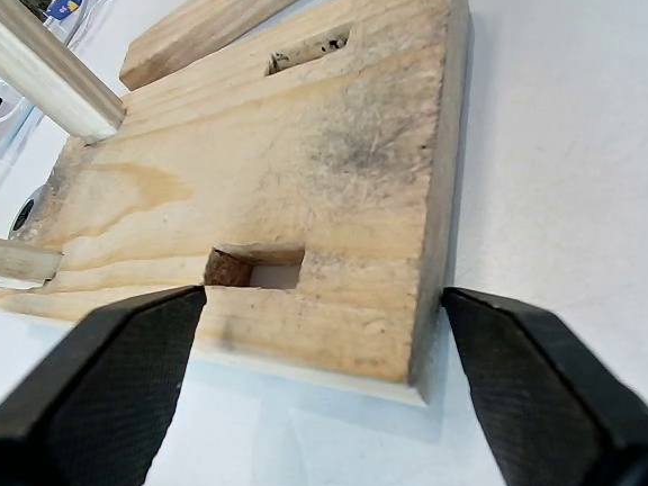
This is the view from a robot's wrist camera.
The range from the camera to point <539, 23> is 12 cm.
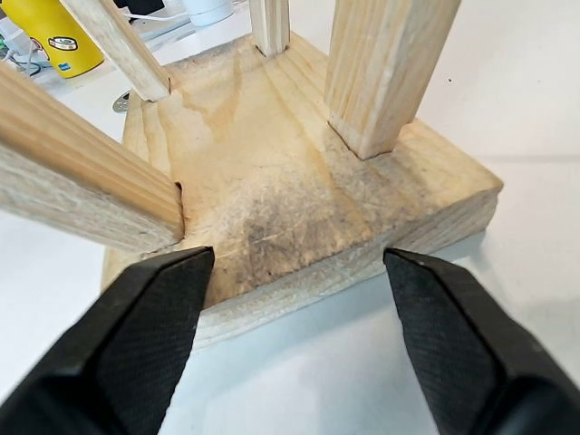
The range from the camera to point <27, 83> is 8 cm.
